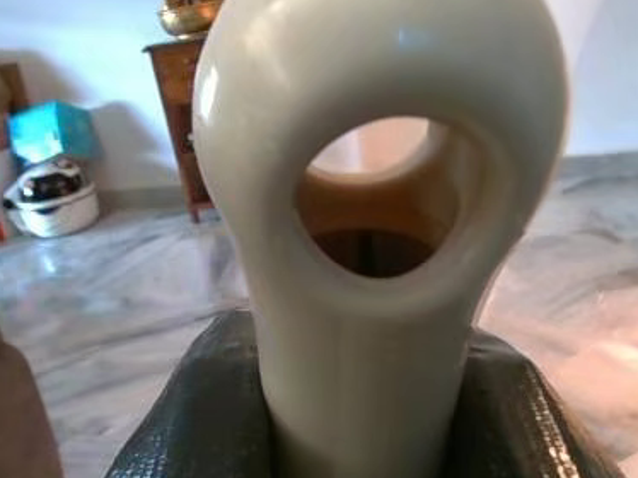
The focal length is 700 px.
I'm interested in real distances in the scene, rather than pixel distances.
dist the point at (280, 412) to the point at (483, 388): 1 inch.
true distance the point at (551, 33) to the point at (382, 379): 2 inches.
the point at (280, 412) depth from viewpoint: 3 inches.
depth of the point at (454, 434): 3 inches.
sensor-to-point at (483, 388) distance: 3 inches.
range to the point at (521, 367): 3 inches.
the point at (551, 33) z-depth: 3 inches.
